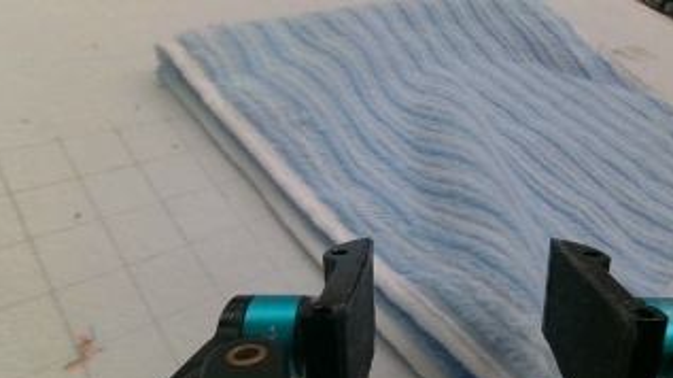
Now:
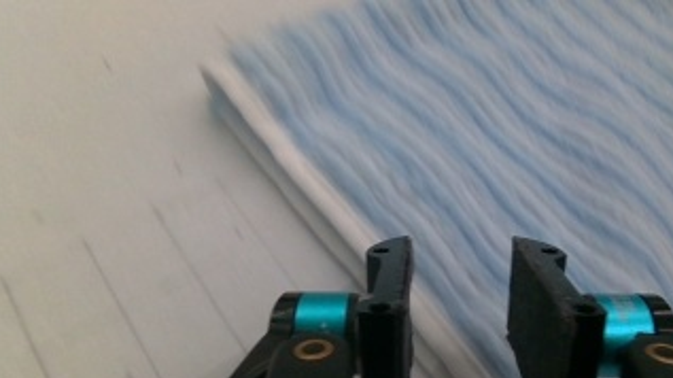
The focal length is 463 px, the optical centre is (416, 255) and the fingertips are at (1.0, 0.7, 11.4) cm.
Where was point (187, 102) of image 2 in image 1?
[142, 68]
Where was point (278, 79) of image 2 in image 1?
[212, 54]
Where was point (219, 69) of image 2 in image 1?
[170, 47]
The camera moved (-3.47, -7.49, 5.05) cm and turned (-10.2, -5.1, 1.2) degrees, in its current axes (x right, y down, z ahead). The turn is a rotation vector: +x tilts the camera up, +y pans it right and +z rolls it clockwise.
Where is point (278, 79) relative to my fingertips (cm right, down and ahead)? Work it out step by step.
Match in image 1: (212, 54)
Lens distortion: small
Without the rotation = (212, 54) rotated by (10.2, 5.1, -1.2) degrees = (237, -39)
Disparity in y = -39 − 79 = -118 px
Pixels from centre = -39 − 255 = -294 px
Depth = (focal length × move down − pixels from centre × move ahead) / disparity = (463 × (-7.49) − (-294) × 5.05) / (-118) = (-3467.87 − (-1484.7)) / (-118) = -1983.17 / (-118) = 16.8 cm
Right of the camera = (x − centre x) × depth / focal length = (278 − 416) × 16.8 / 463 = -5.0 cm
Down from the camera = (y − centre y) × depth / focal length = (79 − 255) × 16.8 / 463 = -6.4 cm
Offset = (right, down, depth) − fingertips = (-5.0, -6.4, 16.8) − (1.0, 0.7, 11.4) = (-6.0, -7.1, 5.4) cm
Between the fingers? no
